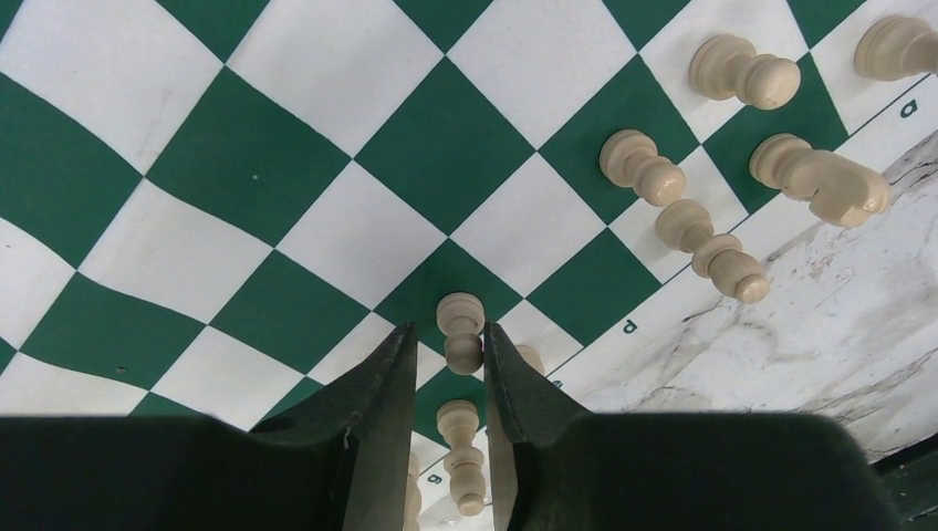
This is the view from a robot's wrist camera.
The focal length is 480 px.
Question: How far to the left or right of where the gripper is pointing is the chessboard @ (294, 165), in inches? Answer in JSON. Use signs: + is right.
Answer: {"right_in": -1.6}

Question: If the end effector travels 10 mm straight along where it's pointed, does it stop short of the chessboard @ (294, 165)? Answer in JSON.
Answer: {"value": true}

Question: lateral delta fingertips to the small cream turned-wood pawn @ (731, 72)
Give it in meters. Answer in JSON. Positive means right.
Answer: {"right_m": 0.073}

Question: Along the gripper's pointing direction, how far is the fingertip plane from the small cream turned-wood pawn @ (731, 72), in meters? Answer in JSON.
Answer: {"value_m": 0.034}

